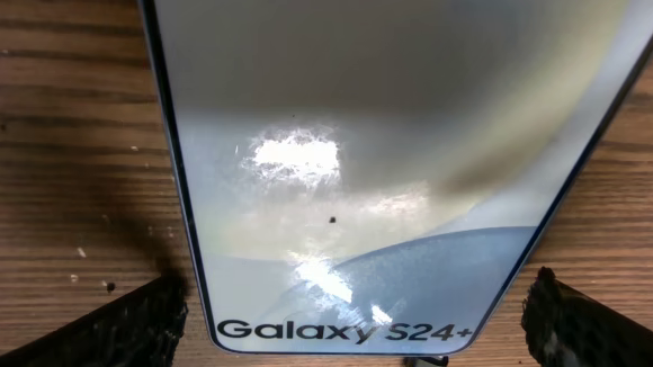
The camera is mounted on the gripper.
In camera coordinates, the phone has a depth of 6 cm.
You point straight at the phone after moving 1 cm to the right and 6 cm up.
